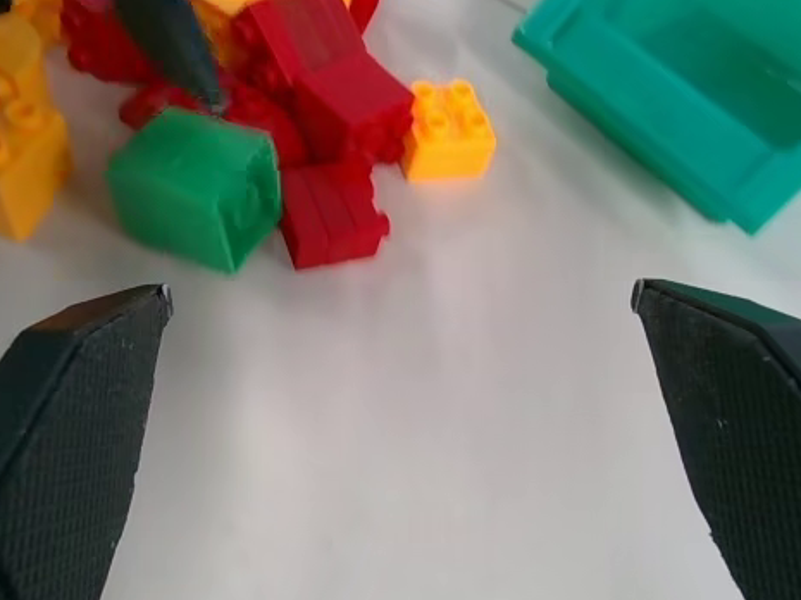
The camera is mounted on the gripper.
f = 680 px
Operator: Give me the width of the green block seen at (195,183), please.
Robot: Approximately 51 mm
Operator: how far away is the teal plastic bin seen at (784,64) from the camera in this shot
Robot: Approximately 332 mm
Operator: Could you estimate how far the green block seen at (195,183) is from the camera?
Robot: Approximately 185 mm
